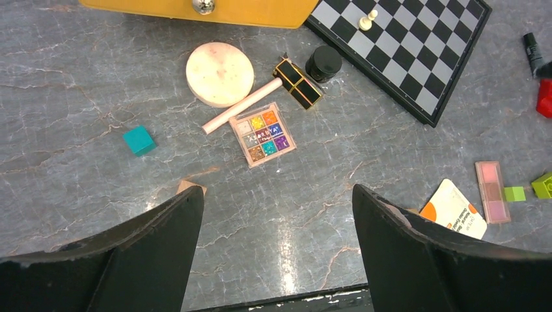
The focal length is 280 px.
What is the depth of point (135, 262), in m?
0.079
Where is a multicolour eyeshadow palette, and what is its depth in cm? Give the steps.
Position in the image: (259, 127)
Opposite edges: (252, 111), (273, 158)
Apparent span = √((273 − 252)² + (158 − 111)²) = 51 px
Physical span ≈ 7.0 cm
Distance from the camera = focal length × physical span ÷ apparent span = 280 × 7.0 ÷ 51 = 38.4 cm
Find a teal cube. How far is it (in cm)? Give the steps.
Position in the image: (140, 143)
Opposite edges: (129, 147), (149, 135)
Apparent span = √((149 − 129)² + (147 − 135)²) = 23 px
Physical span ≈ 2.6 cm
Distance from the camera = focal length × physical span ÷ apparent span = 280 × 2.6 ÷ 23 = 31.7 cm
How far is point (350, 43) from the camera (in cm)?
43.2
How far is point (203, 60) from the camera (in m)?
0.368
